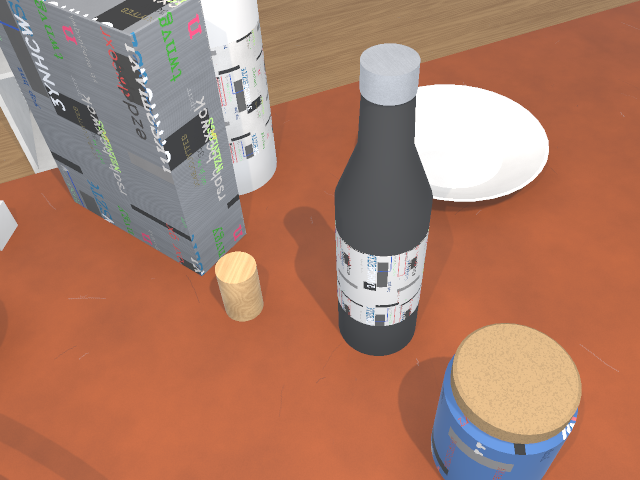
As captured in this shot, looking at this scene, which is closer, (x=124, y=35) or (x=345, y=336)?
(x=124, y=35)

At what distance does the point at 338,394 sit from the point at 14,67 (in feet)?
1.15

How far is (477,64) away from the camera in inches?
27.85

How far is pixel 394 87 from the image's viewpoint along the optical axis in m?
0.29

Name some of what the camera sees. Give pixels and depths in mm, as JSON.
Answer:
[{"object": "plate", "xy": [476, 142], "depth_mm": 606}, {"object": "bottle", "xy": [382, 209], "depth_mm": 342}]

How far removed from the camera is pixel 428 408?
421mm

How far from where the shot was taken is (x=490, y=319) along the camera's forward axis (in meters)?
0.47

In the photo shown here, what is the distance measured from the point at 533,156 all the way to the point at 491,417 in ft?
1.08

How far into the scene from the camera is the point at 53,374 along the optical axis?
17.80 inches

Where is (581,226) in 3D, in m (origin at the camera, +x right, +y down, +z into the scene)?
(0.230, -0.012, 0.530)

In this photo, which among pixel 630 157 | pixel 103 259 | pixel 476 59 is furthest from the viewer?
pixel 476 59

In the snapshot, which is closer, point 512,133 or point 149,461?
point 149,461

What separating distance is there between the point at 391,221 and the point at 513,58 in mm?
460

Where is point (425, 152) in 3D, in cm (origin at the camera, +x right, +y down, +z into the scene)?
(10.5, -8.7, 59.9)

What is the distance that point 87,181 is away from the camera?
52.5 cm

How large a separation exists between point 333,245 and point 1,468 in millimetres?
297

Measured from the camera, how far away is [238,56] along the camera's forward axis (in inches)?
18.72

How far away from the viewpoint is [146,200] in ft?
1.56
